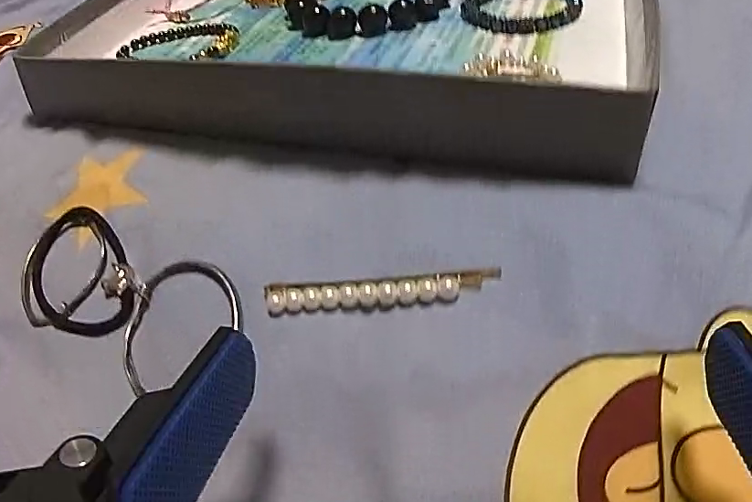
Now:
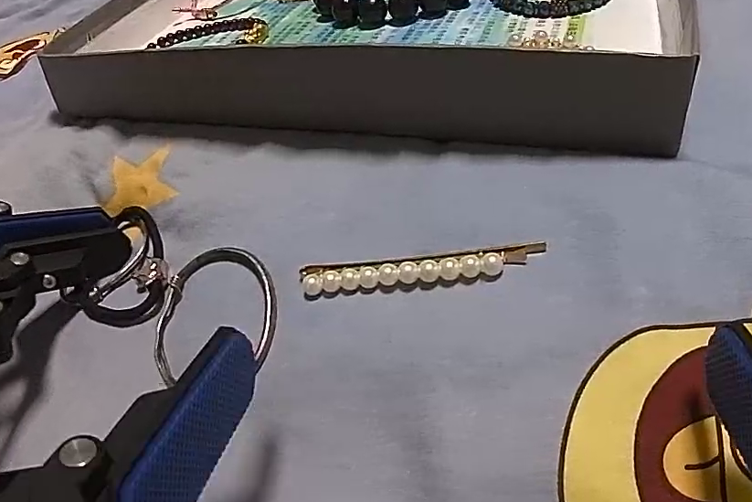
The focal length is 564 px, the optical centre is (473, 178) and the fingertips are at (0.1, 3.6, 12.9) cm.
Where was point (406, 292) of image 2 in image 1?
[365, 313]
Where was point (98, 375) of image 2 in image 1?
[70, 385]
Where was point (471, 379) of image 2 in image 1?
[427, 401]
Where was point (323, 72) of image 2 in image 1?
[290, 88]
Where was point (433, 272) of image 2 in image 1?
[392, 295]
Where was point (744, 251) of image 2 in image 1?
[696, 282]
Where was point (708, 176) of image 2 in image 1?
[664, 206]
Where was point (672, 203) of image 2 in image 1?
[627, 232]
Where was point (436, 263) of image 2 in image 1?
[395, 285]
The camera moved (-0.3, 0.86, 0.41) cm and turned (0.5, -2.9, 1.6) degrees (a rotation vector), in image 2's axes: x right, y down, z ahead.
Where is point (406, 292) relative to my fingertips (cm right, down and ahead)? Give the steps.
Match in image 1: (365, 313)
Lens distortion: small
Without the rotation = (365, 313) rotated by (-0.5, 2.9, -1.6) degrees = (398, 320)
Shift in y = 320 - 292 = 28 px
Pixels from centre = 320 - 178 = 142 px
Depth = (focal length * move down - pixels from centre * move ahead) / shift = (564 * 0.86 - 142 * 0.41) / 28 = (485.04 - 58.22) / 28 = 426.82 / 28 = 15.2 cm
Right of the camera = (x - centre x) * depth / focal length = (406 - 473) * 15.2 / 564 = -1.8 cm
Down from the camera = (y - centre y) * depth / focal length = (292 - 178) * 15.2 / 564 = 3.1 cm
Offset = (right, down, depth) - fingertips = (-1.8, 3.1, 15.2) - (0.1, 3.6, 12.9) = (-1.9, -0.5, 2.3) cm
Would the fingertips close on that exact spot? no
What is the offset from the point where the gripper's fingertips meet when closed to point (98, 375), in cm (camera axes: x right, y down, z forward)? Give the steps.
Match in image 1: (70, 385)
Lens distortion: too large to triangulate
Depth by eye ≈ 14.3 cm
Right of the camera ≈ -12.0 cm
Down from the camera ≈ 6.3 cm
Offset = (right, down, depth) - fingertips = (-12.0, 6.3, 14.3) - (0.1, 3.6, 12.9) = (-12.1, 2.7, 1.4) cm
Would the fingertips close on that exact spot? no
